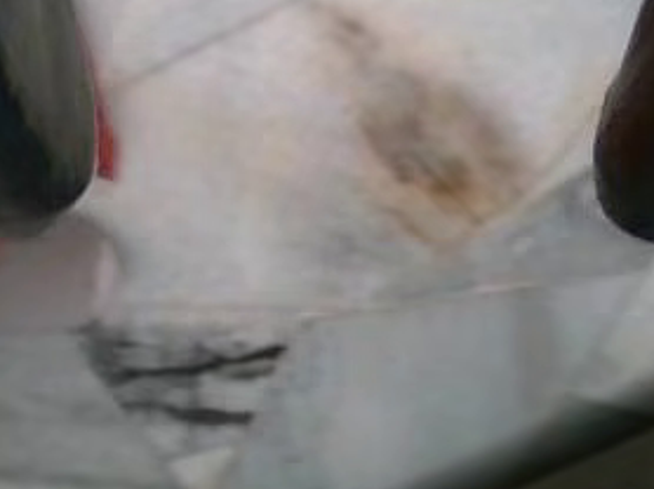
Question: The spot at pixel x=537, y=12 to the spot at pixel x=201, y=285, how far?
1) 17.9 centimeters 2) 35.3 centimeters 3) 25.1 centimeters 4) 49.5 centimeters
Answer: 2) 35.3 centimeters

Question: Please report the distance between the lens and the spot at pixel x=438, y=374.
1) 30.3 centimeters 2) 51.8 centimeters 3) 88.5 centimeters
Answer: 3) 88.5 centimeters

Question: Need to know if the spot at pixel x=641, y=278 is further from the camera than the spot at pixel x=537, y=12.
1) No 2) Yes
Answer: 2) Yes

Question: Estimate the real-world distance between the spot at pixel x=64, y=403 and the spot at pixel x=438, y=374.
1) 7.2 centimeters 2) 15.8 centimeters 3) 34.5 centimeters
Answer: 3) 34.5 centimeters

Question: Tell me how far it is between the spot at pixel x=502, y=283 and the spot at pixel x=466, y=203.
1) 13.6 centimeters 2) 20.0 centimeters 3) 9.3 centimeters
Answer: 3) 9.3 centimeters

Question: Please tell me the depth of the spot at pixel x=502, y=283 as seen from the camera.
1) 35.7 centimeters 2) 23.1 centimeters 3) 84.8 centimeters 4) 55.0 centimeters
Answer: 3) 84.8 centimeters

Question: What distance is the spot at pixel x=64, y=403 from the camera at?
1) 82.6 centimeters 2) 129.4 centimeters
Answer: 1) 82.6 centimeters

Question: Is the separation between the spot at pixel x=201, y=285 and the camera under 100 centimeters?
1) No 2) Yes
Answer: 2) Yes

